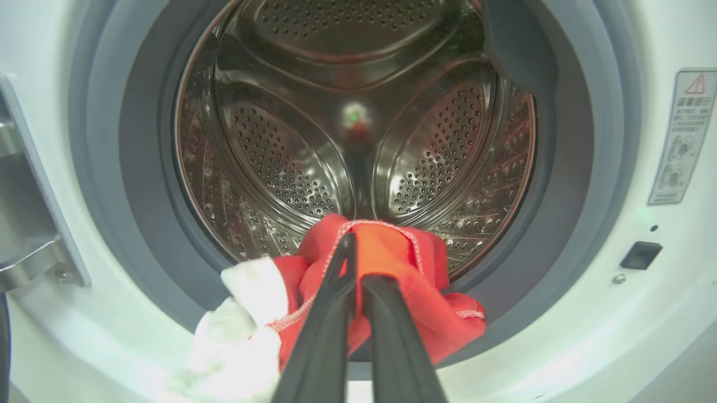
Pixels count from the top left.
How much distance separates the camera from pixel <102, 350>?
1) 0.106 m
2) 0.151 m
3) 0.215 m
3
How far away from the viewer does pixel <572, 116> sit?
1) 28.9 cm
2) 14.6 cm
2
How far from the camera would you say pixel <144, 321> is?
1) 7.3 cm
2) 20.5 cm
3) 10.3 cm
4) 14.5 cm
2
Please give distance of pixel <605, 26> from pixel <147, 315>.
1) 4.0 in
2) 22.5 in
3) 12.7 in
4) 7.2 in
3
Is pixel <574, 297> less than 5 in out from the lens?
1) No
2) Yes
1
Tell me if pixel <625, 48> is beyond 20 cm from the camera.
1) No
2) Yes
1
